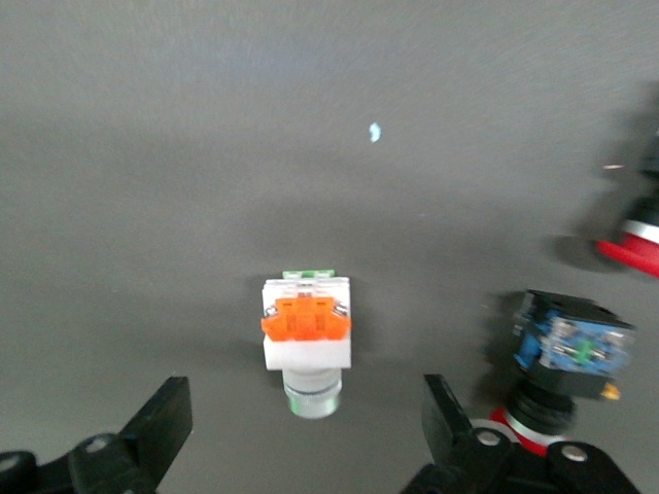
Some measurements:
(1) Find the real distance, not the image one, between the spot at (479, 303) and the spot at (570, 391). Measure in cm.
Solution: 5.4 cm.
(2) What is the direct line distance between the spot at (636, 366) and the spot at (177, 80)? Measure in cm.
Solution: 25.8 cm.
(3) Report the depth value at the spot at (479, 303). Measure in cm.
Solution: 19.2 cm.
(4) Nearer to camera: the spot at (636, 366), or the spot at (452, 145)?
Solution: The spot at (452, 145).
